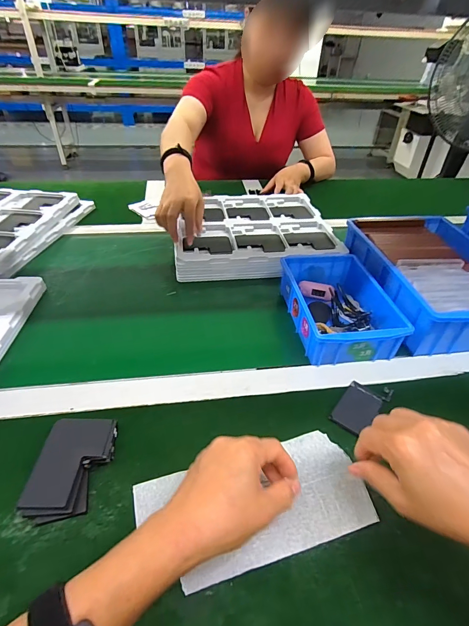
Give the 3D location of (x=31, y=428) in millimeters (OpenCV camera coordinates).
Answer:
(-225, 128, 373)

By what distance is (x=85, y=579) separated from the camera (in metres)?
0.21

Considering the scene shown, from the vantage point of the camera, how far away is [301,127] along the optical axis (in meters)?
1.02

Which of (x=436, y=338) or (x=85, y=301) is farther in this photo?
(x=85, y=301)

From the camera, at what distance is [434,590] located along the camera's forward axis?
0.918 feet

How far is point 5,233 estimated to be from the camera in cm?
64.3

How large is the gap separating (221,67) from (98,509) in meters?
0.99

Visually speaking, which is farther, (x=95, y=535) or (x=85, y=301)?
(x=85, y=301)

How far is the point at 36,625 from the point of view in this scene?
19.3 cm

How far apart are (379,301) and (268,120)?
0.72 m

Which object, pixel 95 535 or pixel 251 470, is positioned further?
pixel 95 535

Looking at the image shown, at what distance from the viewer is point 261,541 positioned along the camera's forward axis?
0.981 ft

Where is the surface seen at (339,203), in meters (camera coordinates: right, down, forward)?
(0.328, -0.344, 1.057)

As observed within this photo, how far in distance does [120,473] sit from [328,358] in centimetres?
28.2

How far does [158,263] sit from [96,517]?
42.7 cm

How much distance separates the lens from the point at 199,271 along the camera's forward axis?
0.59m

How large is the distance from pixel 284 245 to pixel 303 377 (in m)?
0.29

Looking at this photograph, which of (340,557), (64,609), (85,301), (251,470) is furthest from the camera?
(85,301)

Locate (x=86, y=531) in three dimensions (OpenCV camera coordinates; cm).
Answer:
(-13.1, 19.4, 29.9)

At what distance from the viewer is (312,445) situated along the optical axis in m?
0.37

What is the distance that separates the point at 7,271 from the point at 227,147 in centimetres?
66.0

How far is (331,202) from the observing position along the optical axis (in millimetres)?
1051

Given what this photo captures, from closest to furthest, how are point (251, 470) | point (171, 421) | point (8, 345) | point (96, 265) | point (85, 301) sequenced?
1. point (251, 470)
2. point (171, 421)
3. point (8, 345)
4. point (85, 301)
5. point (96, 265)
